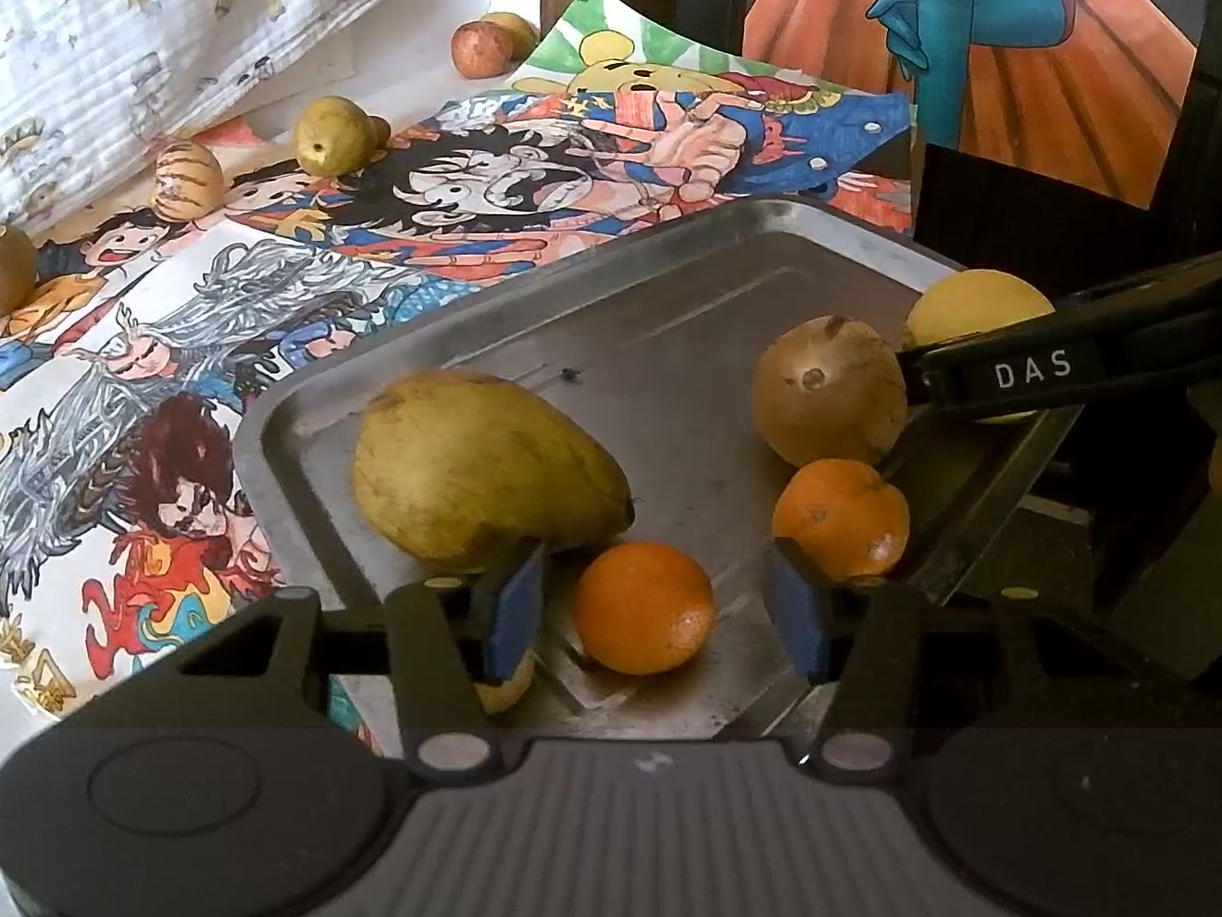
the depth at the orange (centimetres)? Answer: 15.1cm
How much jaw opening does the orange require (centimetres)? Answer: 3.5cm
